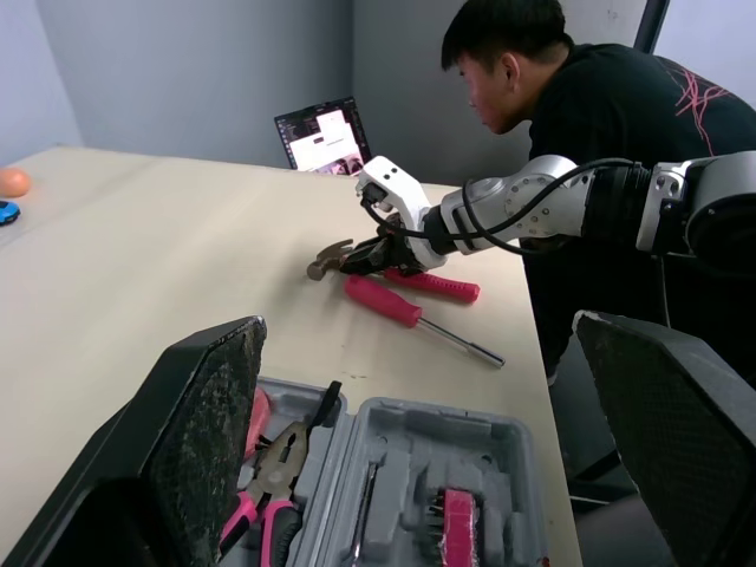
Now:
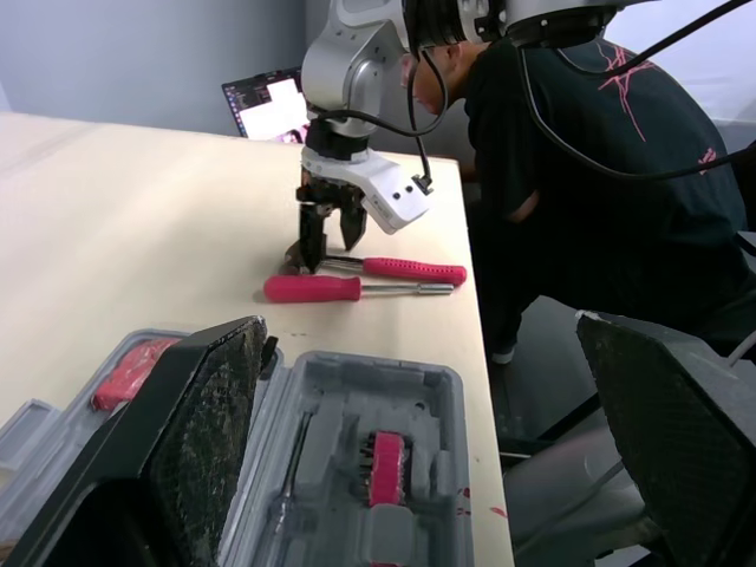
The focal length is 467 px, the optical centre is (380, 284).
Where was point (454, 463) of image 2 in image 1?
[529, 528]
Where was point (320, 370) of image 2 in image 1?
[383, 417]
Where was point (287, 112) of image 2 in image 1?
[335, 143]
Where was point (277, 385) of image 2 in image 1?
[342, 434]
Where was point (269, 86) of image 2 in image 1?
[318, 118]
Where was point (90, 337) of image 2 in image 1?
hidden
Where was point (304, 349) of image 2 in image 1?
[367, 394]
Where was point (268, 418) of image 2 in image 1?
[335, 470]
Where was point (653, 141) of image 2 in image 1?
hidden
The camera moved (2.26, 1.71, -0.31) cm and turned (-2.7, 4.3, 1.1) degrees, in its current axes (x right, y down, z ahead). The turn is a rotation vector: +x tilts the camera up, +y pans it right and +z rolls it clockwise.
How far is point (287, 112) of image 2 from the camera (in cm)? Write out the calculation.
Same point in image 1: (335, 143)
Lens distortion: small
Without the rotation = (335, 143) rotated by (2.7, -4.3, -1.1) degrees = (295, 118)
Shift in x = 295 − 287 = 8 px, too small to triangulate
Estimated depth ≈ 108.4 cm
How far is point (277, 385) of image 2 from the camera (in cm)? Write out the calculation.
Same point in image 1: (342, 434)
Lens distortion: small
Without the rotation = (342, 434) rotated by (2.7, -4.3, -1.1) degrees = (310, 412)
Shift in x = 310 − 277 = 33 px
Pixels from centre = 310 − 380 = -70 px
Depth = (focal length × move right − pixels from centre × move ahead) / shift = (467 × 2.26 − (-70) × (-0.31)) / 33 = (1055.42 − 21.7) / 33 = 1033.72 / 33 = 31.3 cm
